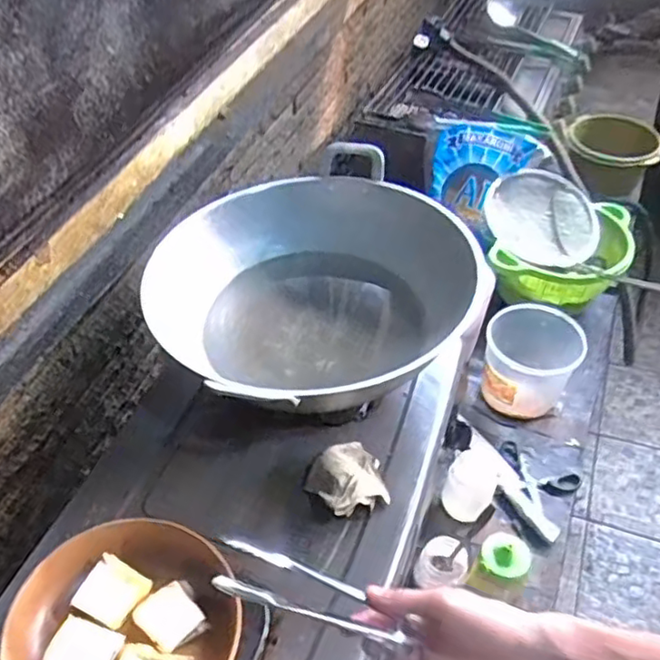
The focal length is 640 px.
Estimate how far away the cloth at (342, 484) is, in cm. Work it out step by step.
Endpoints: (304, 489), (379, 464)
True size ≈ 9.6 cm
Apparent size = √((379 - 304)² + (489 - 464)²) = 79 px
Depth = focal length × true size / apparent size = 640 × 9.6 / 79 = 77.8 cm
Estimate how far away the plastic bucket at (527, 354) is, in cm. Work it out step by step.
Endpoints: (533, 303), (533, 420)
True size ≈ 19.0 cm
Apparent size = 420 - 303 = 117 px
Depth = focal length × true size / apparent size = 640 × 19.0 / 117 = 103.9 cm
